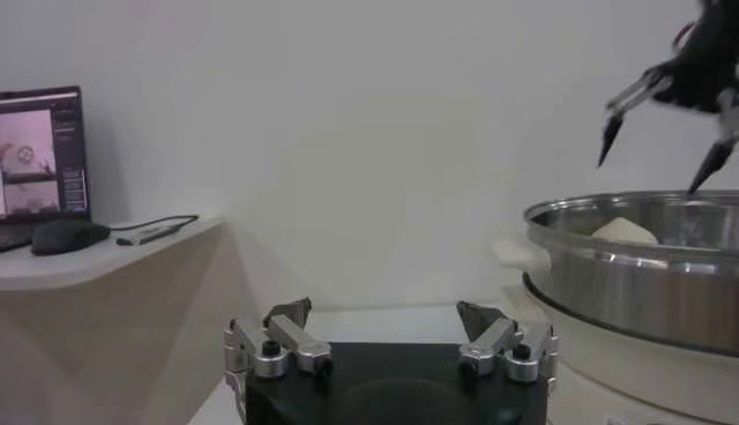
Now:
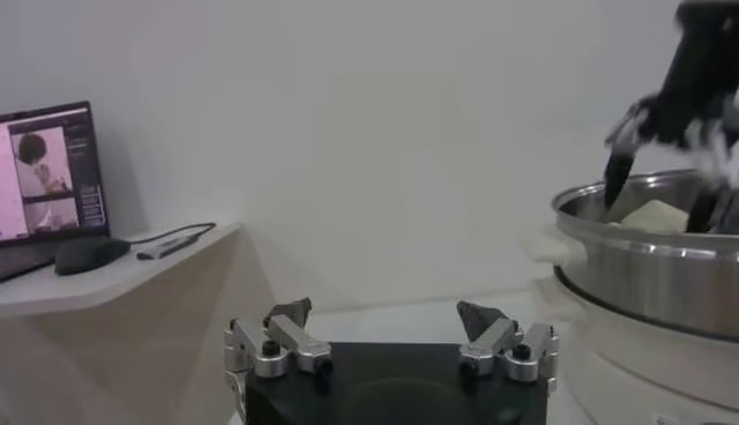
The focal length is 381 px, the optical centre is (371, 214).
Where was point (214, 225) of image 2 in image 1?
[196, 218]
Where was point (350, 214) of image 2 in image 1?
[334, 215]
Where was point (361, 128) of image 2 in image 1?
[350, 132]
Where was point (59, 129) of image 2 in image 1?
[46, 112]
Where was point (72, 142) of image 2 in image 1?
[59, 126]
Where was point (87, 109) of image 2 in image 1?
[77, 94]
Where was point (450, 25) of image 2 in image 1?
[442, 39]
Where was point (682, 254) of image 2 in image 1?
[638, 264]
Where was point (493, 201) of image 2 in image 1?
[474, 211]
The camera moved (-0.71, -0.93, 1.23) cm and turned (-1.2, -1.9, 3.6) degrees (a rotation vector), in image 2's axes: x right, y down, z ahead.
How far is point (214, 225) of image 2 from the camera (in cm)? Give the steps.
In image 1: (196, 218)
Lens distortion: small
With the camera's turn undone = (196, 218) rotated by (1.2, 1.9, -3.6) degrees = (211, 220)
Parallax in y = 220 - 225 = -5 px, too small to triangulate
Depth by eye ≈ 67.3 cm
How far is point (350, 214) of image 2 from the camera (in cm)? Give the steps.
In image 1: (334, 215)
Lens distortion: small
With the camera's turn undone = (334, 215) rotated by (1.2, 1.9, -3.6) degrees = (347, 209)
Parallax in y = 209 - 214 = -5 px, too small to triangulate
Depth by eye ≈ 70.6 cm
